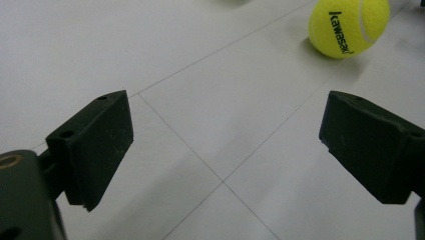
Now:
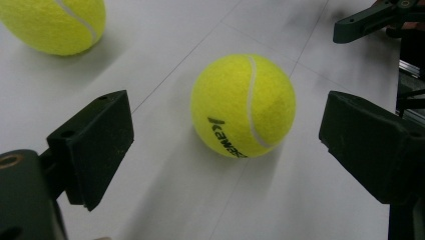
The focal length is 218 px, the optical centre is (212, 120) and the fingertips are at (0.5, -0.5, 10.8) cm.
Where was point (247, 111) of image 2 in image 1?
[358, 5]
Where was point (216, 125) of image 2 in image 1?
[334, 16]
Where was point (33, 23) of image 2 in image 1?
out of view
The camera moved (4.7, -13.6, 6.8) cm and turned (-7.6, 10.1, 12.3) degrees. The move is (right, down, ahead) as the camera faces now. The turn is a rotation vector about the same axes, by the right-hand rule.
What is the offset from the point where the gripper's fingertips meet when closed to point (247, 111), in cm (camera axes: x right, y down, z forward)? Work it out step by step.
Match in image 1: (358, 5)
Lens distortion: small
With the camera's turn undone = (358, 5) rotated by (7.6, -10.1, -12.3) degrees = (288, -48)
Parallax in y = -48 - 111 = -159 px
Pixels from centre = -48 - 120 = -168 px
Depth = (focal length · move down - pixels from centre · move ahead) / parallax = (218 · (-13.6) - (-168) · 6.8) / (-159) = (-2964.8 - (-1142.4)) / (-159) = -1822.4 / (-159) = 11.5 cm
Right of the camera = (x - centre x) · depth / focal length = (247 - 212) · 11.5 / 218 = 1.8 cm
Down from the camera = (y - centre y) · depth / focal length = (111 - 120) · 11.5 / 218 = -0.5 cm
Offset = (right, down, depth) - fingertips = (1.8, -0.5, 11.5) - (0.5, -0.5, 10.8) = (1.3, 0.0, 0.7) cm
Would closing now pinch that exact spot? maybe
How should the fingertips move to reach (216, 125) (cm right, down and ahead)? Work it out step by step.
Match in image 1: (334, 16)
Lens distortion: small
With the camera's turn undone = (334, 16) rotated by (7.6, -10.1, -12.3) degrees = (268, -33)
Parallax in y = -33 - 125 = -158 px
Pixels from centre = -33 - 120 = -153 px
Depth = (focal length · move down - pixels from centre · move ahead) / parallax = (218 · (-13.6) - (-153) · 6.8) / (-158) = (-2964.8 - (-1040.4)) / (-158) = -1924.4 / (-158) = 12.2 cm
Right of the camera = (x - centre x) · depth / focal length = (216 - 212) · 12.2 / 218 = 0.2 cm
Down from the camera = (y - centre y) · depth / focal length = (125 - 120) · 12.2 / 218 = 0.3 cm
Offset = (right, down, depth) - fingertips = (0.2, 0.3, 12.2) - (0.5, -0.5, 10.8) = (-0.3, 0.8, 1.4) cm
Would closing now pinch that exact spot? maybe
